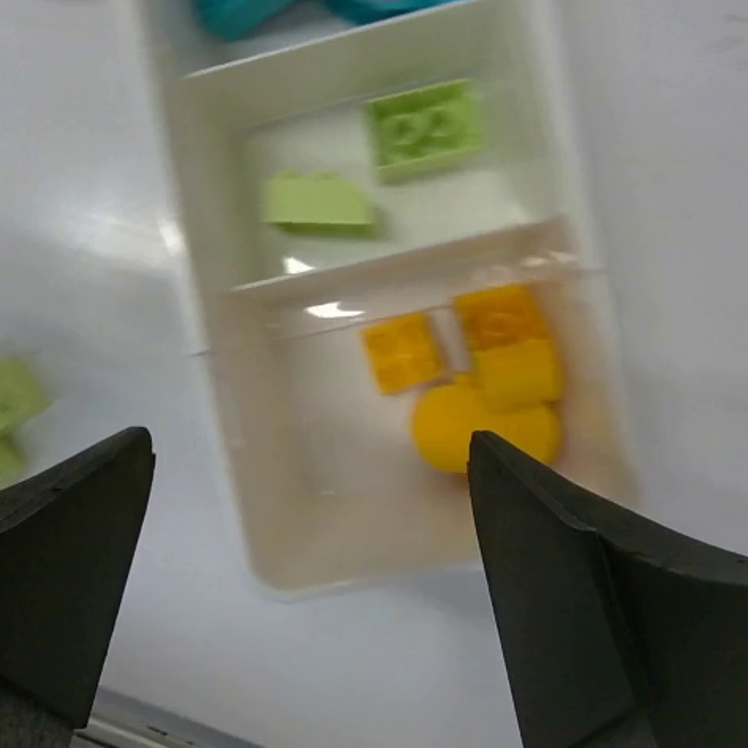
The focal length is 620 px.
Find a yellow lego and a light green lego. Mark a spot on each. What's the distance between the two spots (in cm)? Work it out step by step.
Yellow lego: at (400, 345), depth ~ 28.3 cm
Light green lego: at (424, 130), depth ~ 27.5 cm
Gap across the image ~ 9.6 cm
Depth gap = 28.3 - 27.5 = 0.8 cm
Straight-line distance = sqrt(gap across the image**2 + depth gap**2) = sqrt(9.6**2 + 0.8**2) = 9.6 cm
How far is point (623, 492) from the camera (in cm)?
21.1
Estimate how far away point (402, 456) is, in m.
0.306
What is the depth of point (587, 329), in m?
0.217
